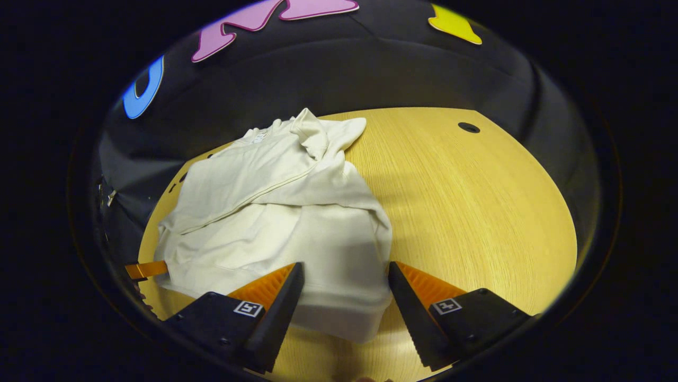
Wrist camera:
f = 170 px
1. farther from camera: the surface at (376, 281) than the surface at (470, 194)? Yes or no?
No.
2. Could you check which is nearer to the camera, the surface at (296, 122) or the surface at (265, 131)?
The surface at (296, 122).
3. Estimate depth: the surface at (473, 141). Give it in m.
0.263 metres.
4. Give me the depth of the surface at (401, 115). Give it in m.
0.376 metres.
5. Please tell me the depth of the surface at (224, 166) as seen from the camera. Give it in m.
0.332 metres.
